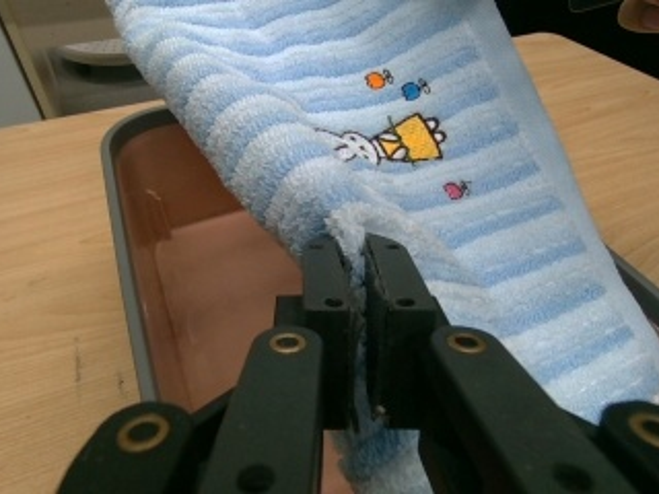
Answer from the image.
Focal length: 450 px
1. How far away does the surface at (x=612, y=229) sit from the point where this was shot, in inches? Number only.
13.6
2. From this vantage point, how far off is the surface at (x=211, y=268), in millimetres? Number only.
287
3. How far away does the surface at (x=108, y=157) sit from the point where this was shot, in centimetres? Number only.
22.3
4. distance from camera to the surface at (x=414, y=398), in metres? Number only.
0.082
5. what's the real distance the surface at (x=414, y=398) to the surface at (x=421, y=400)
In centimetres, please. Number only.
0.2
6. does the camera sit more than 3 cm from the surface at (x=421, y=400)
yes
